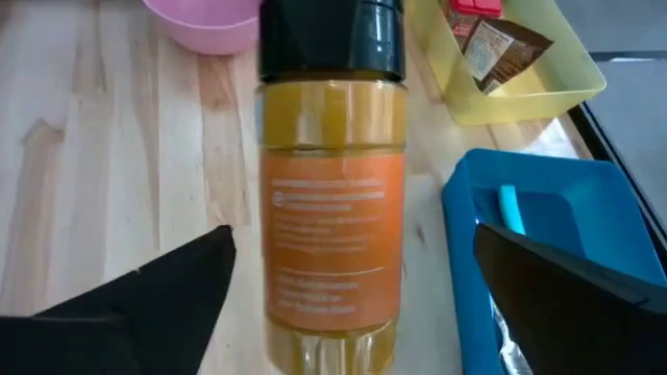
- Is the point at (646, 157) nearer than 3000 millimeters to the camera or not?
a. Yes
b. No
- a.
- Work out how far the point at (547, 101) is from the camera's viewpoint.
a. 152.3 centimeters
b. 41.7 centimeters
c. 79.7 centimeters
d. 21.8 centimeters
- b.
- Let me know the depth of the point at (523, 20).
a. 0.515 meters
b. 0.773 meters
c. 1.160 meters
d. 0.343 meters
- a.
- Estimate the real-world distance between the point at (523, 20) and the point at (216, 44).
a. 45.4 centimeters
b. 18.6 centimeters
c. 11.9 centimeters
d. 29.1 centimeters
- a.
